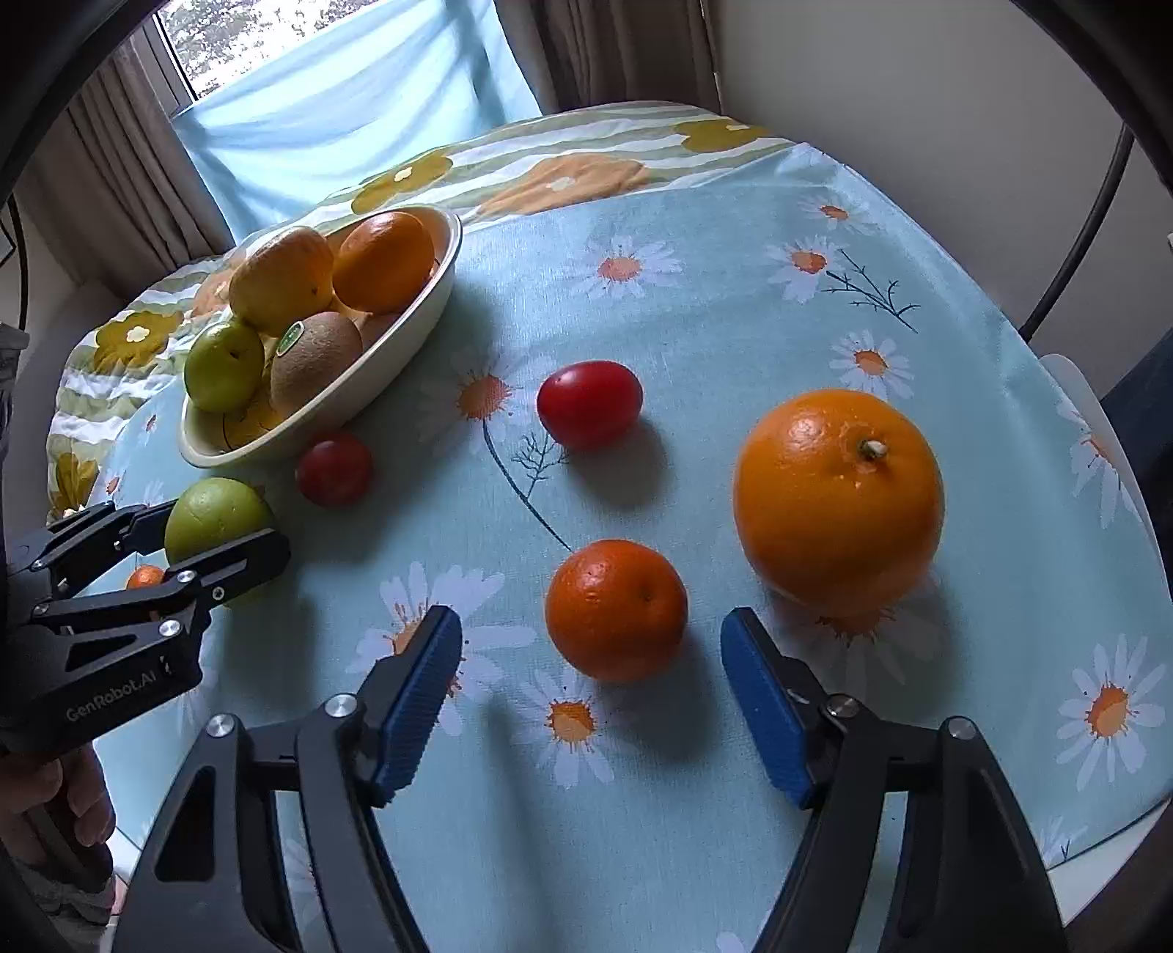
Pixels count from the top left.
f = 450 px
Say the depth of the large orange at <385, 259>. Answer: about 179mm
What's the z-distance of the bowl from the camera? Answer: about 162mm
Find the true width of the cherry tomato at <588, 402>. Answer: about 34mm
Distance from the cherry tomato at <588, 402> to the bowl at <388, 355>? Answer: about 88mm
